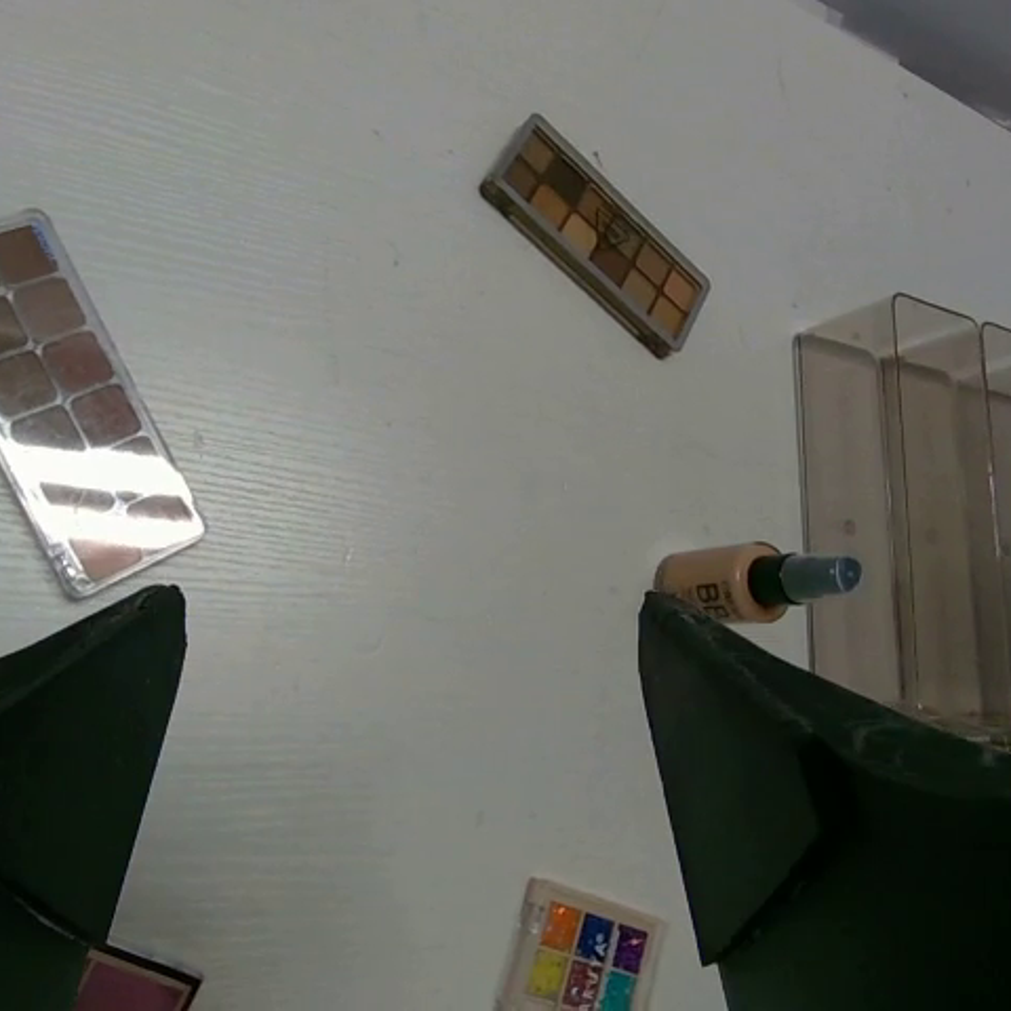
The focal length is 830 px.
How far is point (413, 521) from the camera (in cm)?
34.9
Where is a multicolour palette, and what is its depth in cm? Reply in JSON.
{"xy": [584, 950], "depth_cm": 35.2}
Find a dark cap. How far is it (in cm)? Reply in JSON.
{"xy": [752, 584], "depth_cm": 35.8}
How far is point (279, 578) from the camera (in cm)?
31.9
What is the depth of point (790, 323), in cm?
47.9
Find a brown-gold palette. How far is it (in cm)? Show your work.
Location: (595, 205)
Endpoints: (504, 149), (692, 324)
Apparent size = √((692 - 504)² + (324 - 149)²) = 257 px
Real size ≈ 13.3 cm
Depth = focal length × real size / apparent size = 830 × 13.3 / 257 = 43.0 cm
